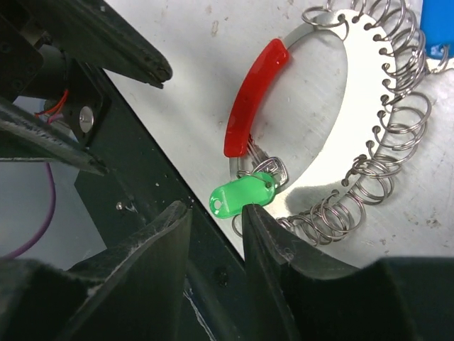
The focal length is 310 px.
[request] Tell me which way, left or right, the TCP should go for the green key near [251, 190].
[reply] right
[request] Which side of the fingers is the blue key near [450, 15] on, and how far over?
[reply] 10.8 cm to the right
[request] Please say distance from gripper finger tip until the coil near [326, 223].
[reply] about 7.4 cm
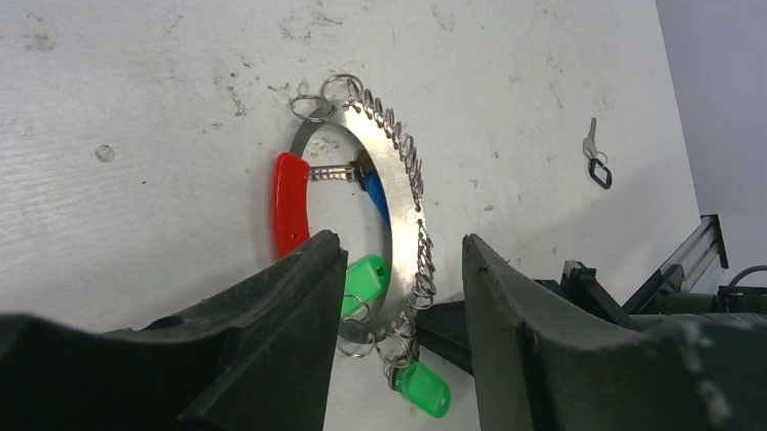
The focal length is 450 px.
[request] Which side of the fingers is the green key near [422, 387] on, and how far over?
[reply] 0.9 cm to the right
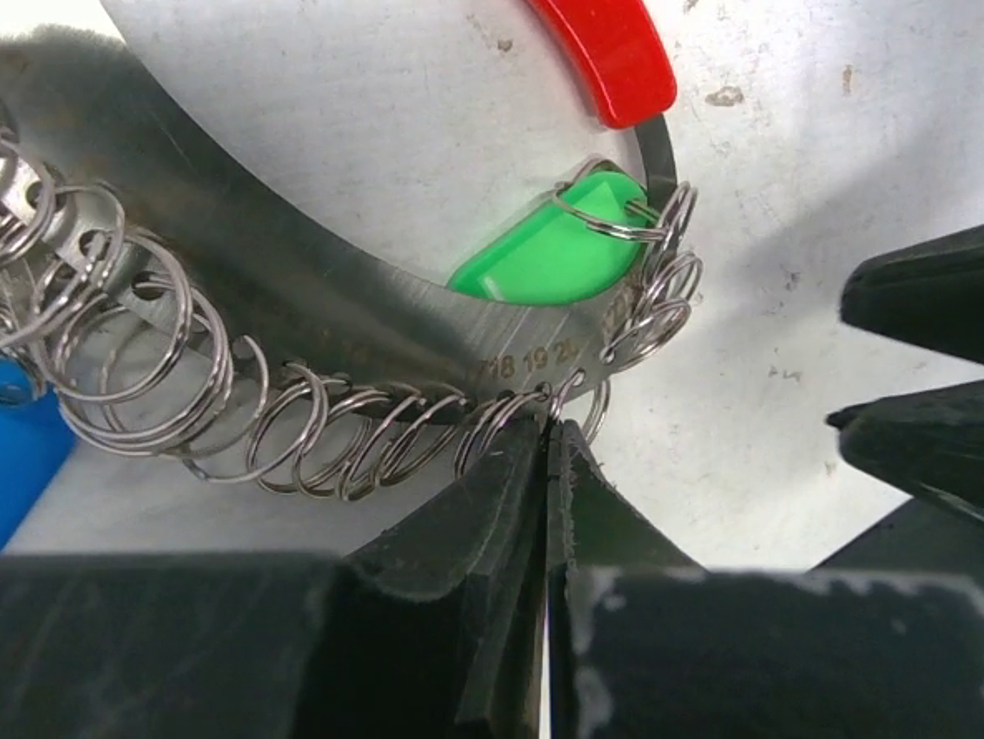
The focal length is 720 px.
[request] Which side of the fingers is the coil near [19, 306] on, and how far over?
[reply] 6.7 cm to the left
